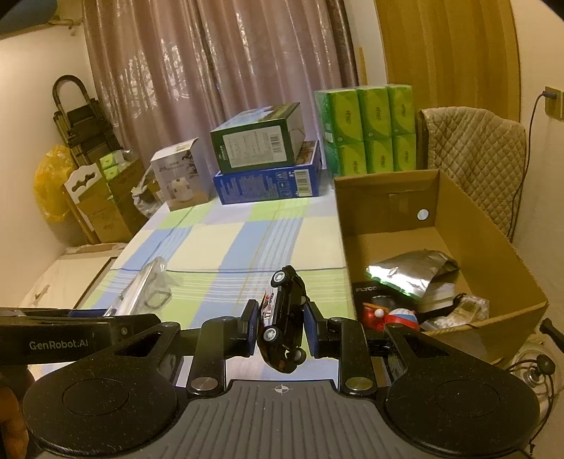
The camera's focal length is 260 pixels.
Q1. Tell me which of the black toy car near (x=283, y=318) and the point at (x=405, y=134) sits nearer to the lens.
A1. the black toy car near (x=283, y=318)

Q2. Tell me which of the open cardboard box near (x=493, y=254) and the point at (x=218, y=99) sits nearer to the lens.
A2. the open cardboard box near (x=493, y=254)

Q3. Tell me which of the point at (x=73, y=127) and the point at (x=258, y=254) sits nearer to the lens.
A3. the point at (x=258, y=254)

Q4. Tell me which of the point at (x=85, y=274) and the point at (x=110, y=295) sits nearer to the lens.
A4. the point at (x=110, y=295)

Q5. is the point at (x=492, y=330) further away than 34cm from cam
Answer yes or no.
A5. no

